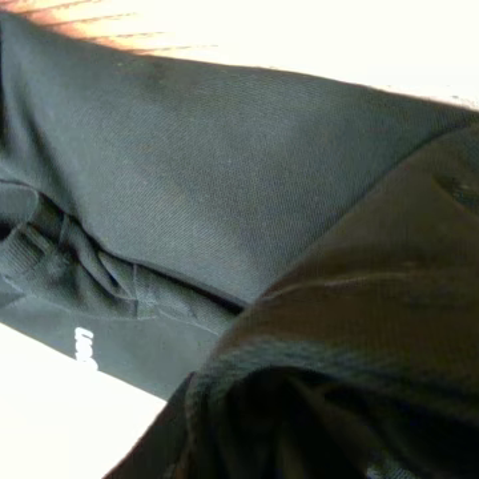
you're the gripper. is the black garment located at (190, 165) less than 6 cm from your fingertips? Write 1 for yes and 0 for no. 0
